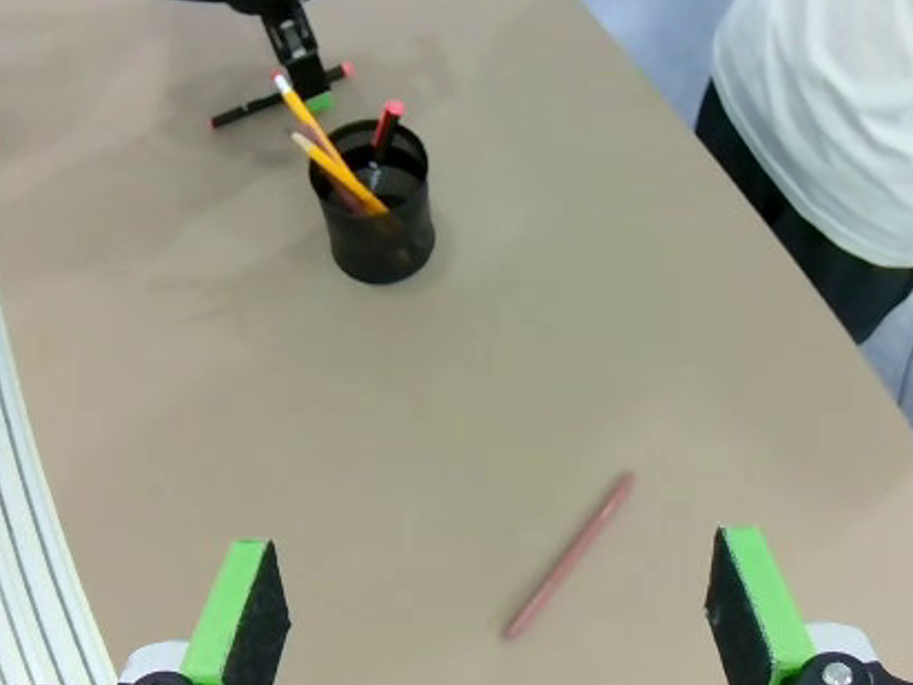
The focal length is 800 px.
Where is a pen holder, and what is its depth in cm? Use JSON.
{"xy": [377, 249], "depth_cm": 56.7}
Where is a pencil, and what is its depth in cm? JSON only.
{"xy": [623, 484], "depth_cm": 54.3}
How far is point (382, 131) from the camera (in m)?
0.550
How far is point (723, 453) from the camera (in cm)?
55.6
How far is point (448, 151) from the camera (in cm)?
66.2
